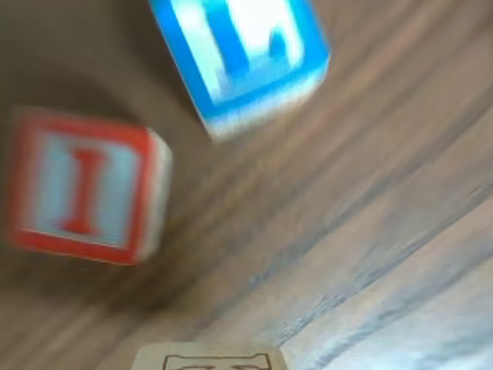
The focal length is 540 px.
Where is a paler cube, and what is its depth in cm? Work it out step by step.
Location: (90, 163)
Edge pixels: (74, 257), (98, 119)
Apparent span = sqrt((98 - 74)**2 + (257 - 119)**2) = 140 px
Actual span ~ 3.0 cm
Depth = focal length * actual span / apparent span = 540 * 3.0 / 140 = 11.6 cm
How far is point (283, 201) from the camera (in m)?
0.145
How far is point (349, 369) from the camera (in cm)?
14.9
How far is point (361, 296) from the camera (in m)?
0.147
